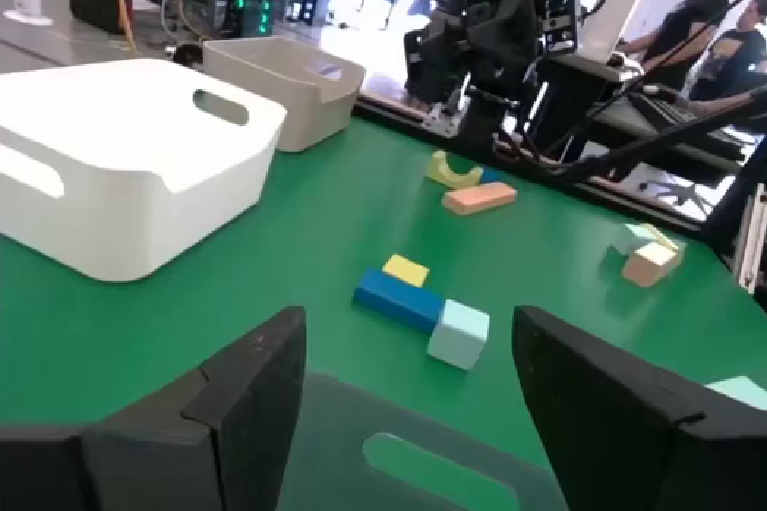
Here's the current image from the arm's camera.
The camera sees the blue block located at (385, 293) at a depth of 33 centimeters.
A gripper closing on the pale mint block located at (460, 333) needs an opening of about 3 centimeters.
